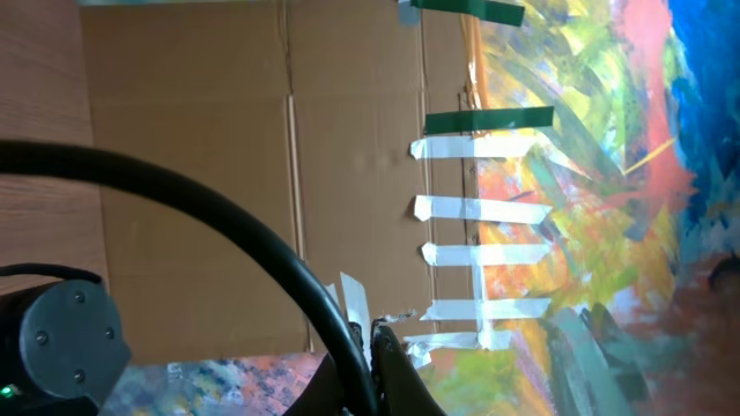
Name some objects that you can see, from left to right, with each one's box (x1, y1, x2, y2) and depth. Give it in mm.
1. brown cardboard sheet: [82, 0, 472, 363]; 857 mm
2. colorful painted sheet: [420, 0, 740, 416]; 943 mm
3. green tape strip: [426, 106, 554, 134]; 907 mm

